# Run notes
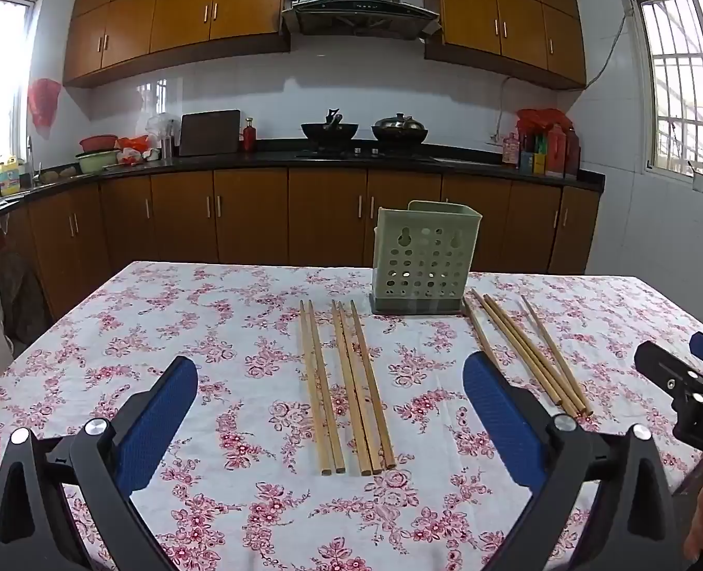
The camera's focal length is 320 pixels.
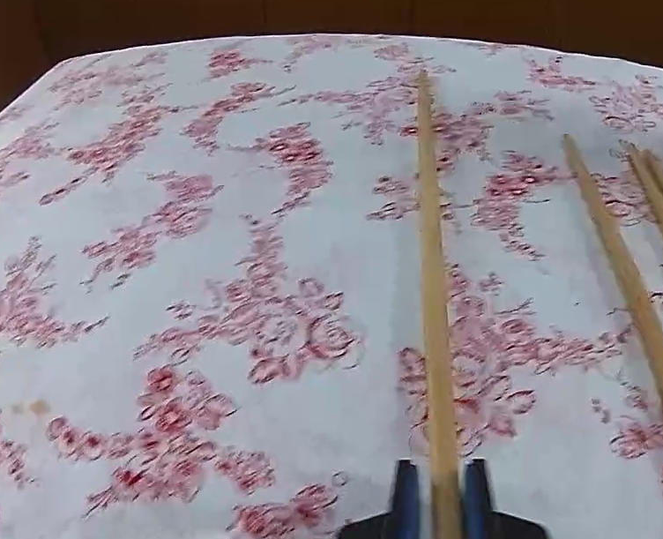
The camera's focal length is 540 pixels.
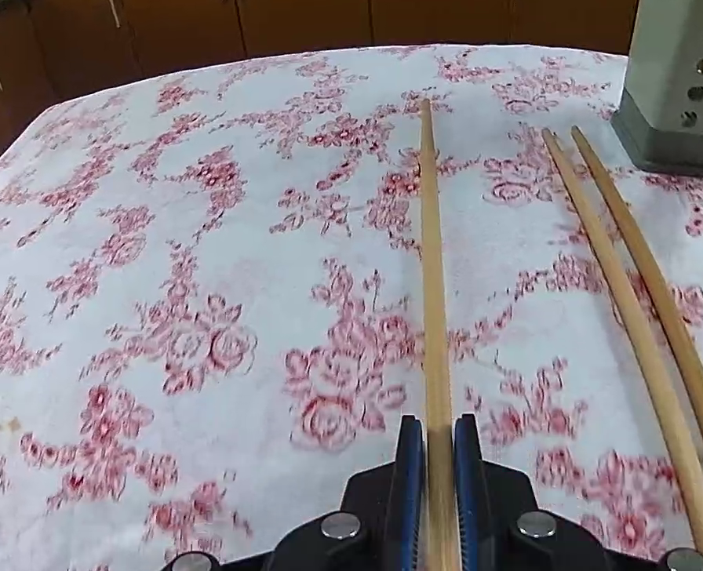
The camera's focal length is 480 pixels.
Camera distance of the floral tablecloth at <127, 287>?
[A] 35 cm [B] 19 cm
B
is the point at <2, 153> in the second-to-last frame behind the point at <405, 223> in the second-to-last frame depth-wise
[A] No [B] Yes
B
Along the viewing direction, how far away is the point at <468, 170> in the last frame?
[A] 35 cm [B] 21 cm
B
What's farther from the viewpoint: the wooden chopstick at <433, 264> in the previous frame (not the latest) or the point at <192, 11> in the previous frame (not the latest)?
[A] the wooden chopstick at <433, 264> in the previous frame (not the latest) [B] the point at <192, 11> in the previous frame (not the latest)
B
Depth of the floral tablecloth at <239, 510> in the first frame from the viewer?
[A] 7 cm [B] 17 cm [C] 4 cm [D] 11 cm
B
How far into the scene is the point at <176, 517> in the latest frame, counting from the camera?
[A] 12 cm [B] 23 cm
A
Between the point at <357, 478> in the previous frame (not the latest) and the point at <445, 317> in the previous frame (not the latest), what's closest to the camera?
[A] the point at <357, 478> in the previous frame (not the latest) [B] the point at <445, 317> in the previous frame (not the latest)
A
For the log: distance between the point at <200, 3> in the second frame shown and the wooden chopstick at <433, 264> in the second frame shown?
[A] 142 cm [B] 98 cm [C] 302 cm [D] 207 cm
A
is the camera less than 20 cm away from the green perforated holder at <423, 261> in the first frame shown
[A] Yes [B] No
B
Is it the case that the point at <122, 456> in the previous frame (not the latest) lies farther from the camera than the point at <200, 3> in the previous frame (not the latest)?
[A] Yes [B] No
B
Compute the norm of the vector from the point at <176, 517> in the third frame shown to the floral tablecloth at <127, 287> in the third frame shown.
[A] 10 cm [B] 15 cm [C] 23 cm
A
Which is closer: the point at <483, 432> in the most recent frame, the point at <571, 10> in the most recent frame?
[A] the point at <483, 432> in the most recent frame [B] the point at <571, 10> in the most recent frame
A
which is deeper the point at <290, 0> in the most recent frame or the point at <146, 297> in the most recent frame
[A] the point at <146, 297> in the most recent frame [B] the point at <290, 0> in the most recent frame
B
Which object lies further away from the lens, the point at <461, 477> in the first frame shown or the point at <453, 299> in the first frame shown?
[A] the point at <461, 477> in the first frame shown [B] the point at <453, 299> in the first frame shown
B
